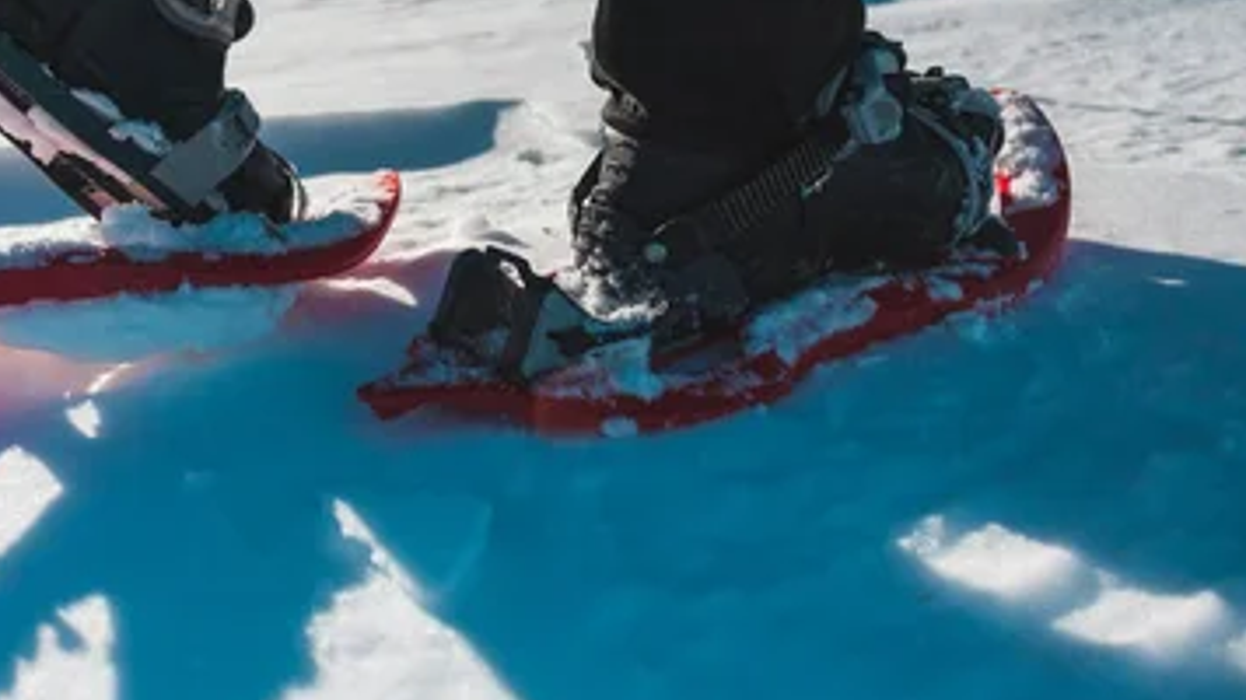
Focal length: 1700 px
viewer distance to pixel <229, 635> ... 0.66 metres
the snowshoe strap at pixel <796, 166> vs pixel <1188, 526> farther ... The snowshoe strap at pixel <796, 166>
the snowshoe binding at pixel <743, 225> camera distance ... 0.88 metres
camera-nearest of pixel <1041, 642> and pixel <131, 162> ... Pixel <1041, 642>
